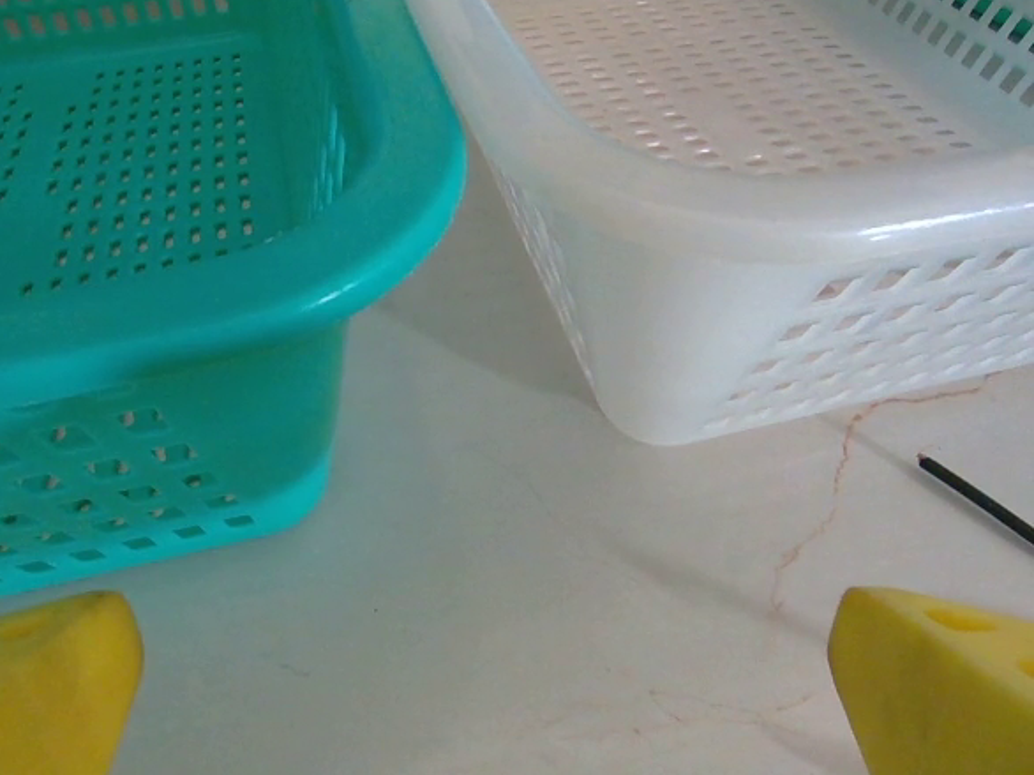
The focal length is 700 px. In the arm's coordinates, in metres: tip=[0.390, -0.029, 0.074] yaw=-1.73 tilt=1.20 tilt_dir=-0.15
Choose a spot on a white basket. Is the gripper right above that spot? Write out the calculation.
White basket: at (761, 152)
Spot straight below the gripper: (486, 748)
Offset right in the image: about 0.106 m
Offset up in the image: about 0.197 m
Image right, in the arm's axes = (cos(yaw), sin(yaw)) = (cos(-1.73), sin(-1.73)) = (-0.159, -0.987)
Image up, in the arm's axes = (-sin(yaw), cos(yaw)) = (0.987, -0.159)
Move = offset right * image right + offset up * image up = 0.106 * (-0.159, -0.987) + 0.197 * (0.987, -0.159) = (0.178, -0.136) m
Goal = tip + move = (0.390, -0.029) + (0.178, -0.136) = (0.568, -0.165) m
Distance to move = sqrt(0.178^2 + (-0.136)^2) = 0.224 m
Lined up (within 0.02 m)? 0.224 >= 0.02, so no
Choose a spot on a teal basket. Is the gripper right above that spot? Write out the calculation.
Teal basket: at (184, 152)
Spot straight below the gripper: (486, 748)
Offset right in the image: about -0.117 m
Offset up in the image: about 0.210 m
Image right, in the arm's axes = (cos(yaw), sin(yaw)) = (cos(-1.73), sin(-1.73)) = (-0.159, -0.987)
Image up, in the arm's axes = (-sin(yaw), cos(yaw)) = (0.987, -0.159)
Move = offset right * image right + offset up * image up = -0.117 * (-0.159, -0.987) + 0.210 * (0.987, -0.159) = (0.226, 0.082) m
Goal = tip + move = (0.390, -0.029) + (0.226, 0.082) = (0.616, 0.053) m
Distance to move = sqrt(0.226^2 + 0.082^2) = 0.240 m
Lined up (within 0.02 m)? 0.240 >= 0.02, so no
